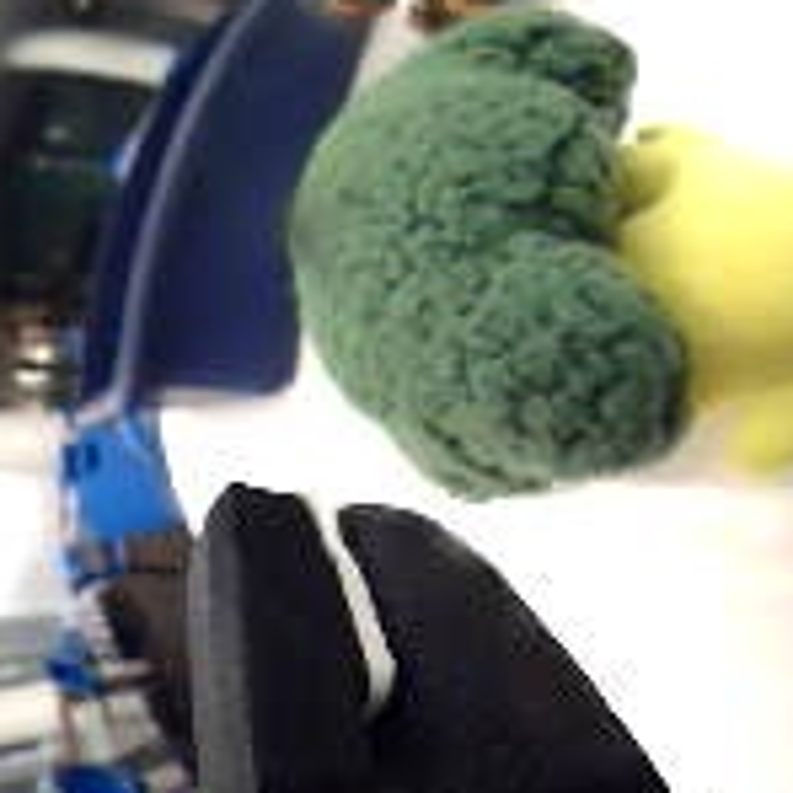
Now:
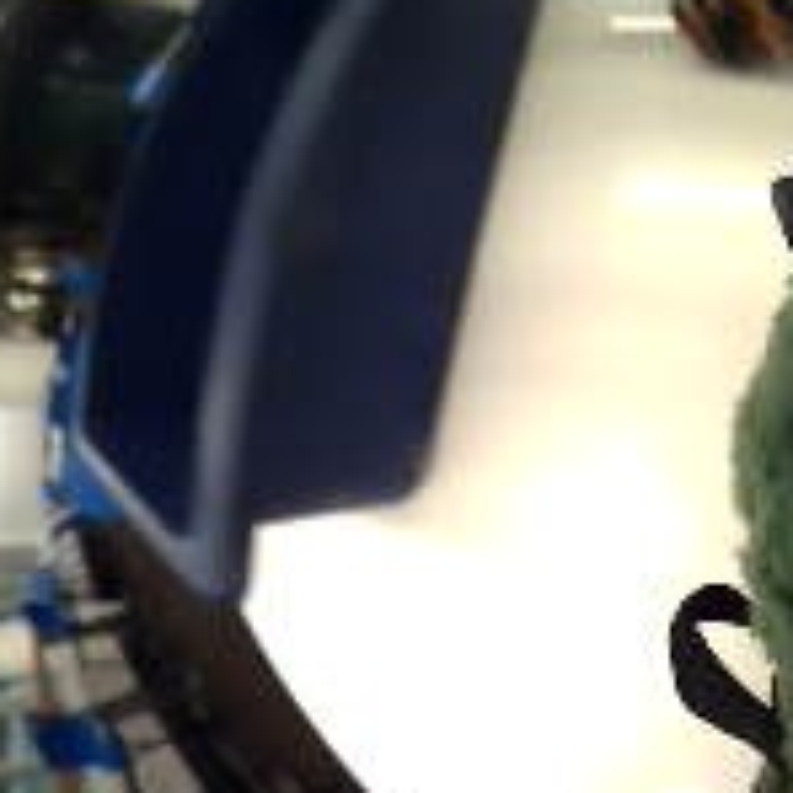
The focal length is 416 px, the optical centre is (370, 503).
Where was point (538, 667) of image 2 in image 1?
[381, 495]
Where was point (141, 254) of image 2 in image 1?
[107, 275]
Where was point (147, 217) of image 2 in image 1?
[110, 249]
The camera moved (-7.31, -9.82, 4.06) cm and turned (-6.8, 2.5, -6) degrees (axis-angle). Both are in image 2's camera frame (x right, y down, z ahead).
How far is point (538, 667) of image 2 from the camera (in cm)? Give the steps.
In image 1: (381, 495)
Lens distortion: too large to triangulate
Depth by eye ≈ 16.3 cm
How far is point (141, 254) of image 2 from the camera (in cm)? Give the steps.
In image 1: (107, 275)
Lens distortion: too large to triangulate
Depth by eye ≈ 22.5 cm
